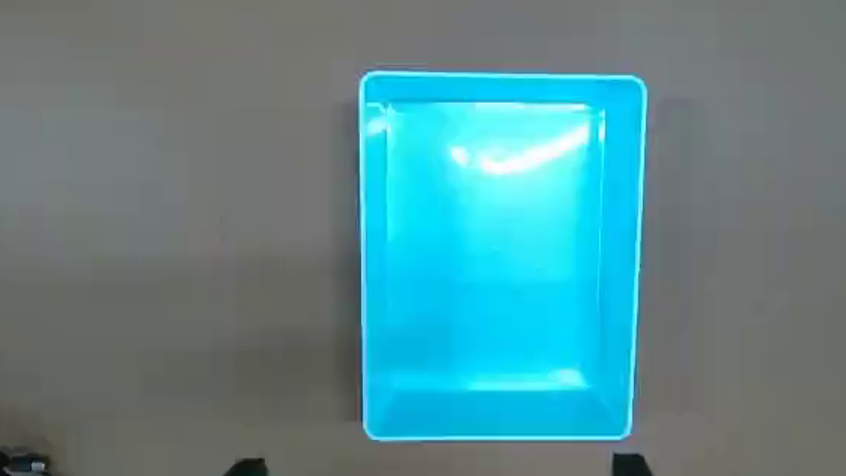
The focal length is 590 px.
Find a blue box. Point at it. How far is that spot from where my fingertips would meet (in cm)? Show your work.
Where the fingertips would meet: pixel (445, 460), depth ≈ 15.6 cm
Blue box: pixel (499, 255), depth ≈ 59.9 cm
Ahead = object depth − fingertip depth = 59.9 − 15.6 = 44.3 cm
Right of the fingertips ≈ 3.0 cm
Down from the fingertips ≈ -5.5 cm
Straight-line distance = √(ahead² + right² + down²) = √(44.3² + 3.0² + (-5.5)²) = 44.7 cm
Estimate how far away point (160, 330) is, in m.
0.595
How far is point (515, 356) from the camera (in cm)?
61.0
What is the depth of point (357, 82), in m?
0.574
